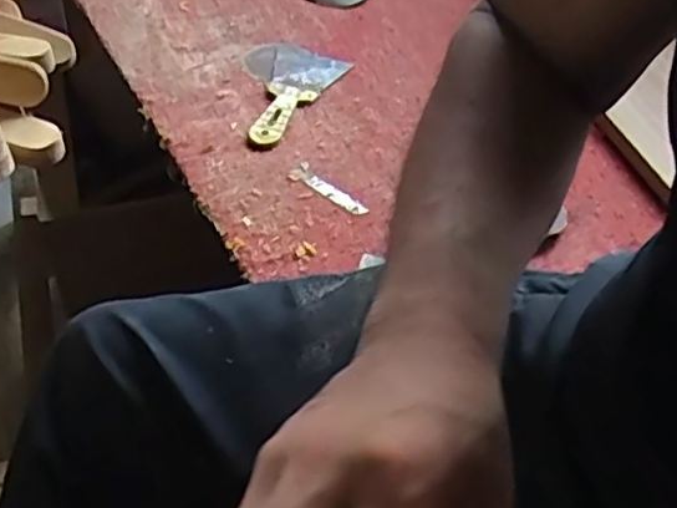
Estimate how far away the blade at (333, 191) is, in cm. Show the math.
Endpoints: (295, 168), (368, 212)
Real size ≈ 8.8 cm
Size in pixels = √((368 − 295)² + (212 − 168)²) = 85 px
Focal length ≈ 760 px
Distance from the camera = focal length × real size ÷ size in pixels = 760 × 8.8 ÷ 85 = 78.7 cm
